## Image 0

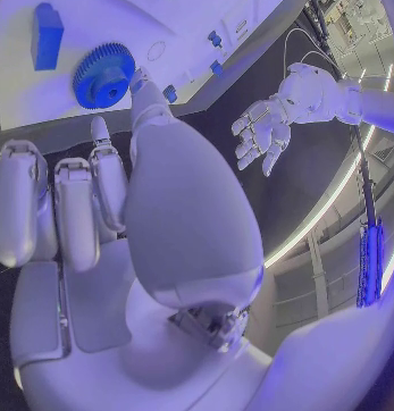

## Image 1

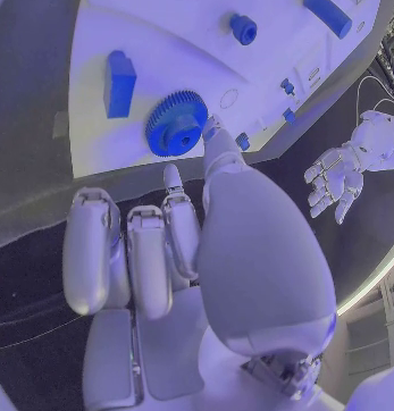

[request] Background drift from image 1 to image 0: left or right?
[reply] left
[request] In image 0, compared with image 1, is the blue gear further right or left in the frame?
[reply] left
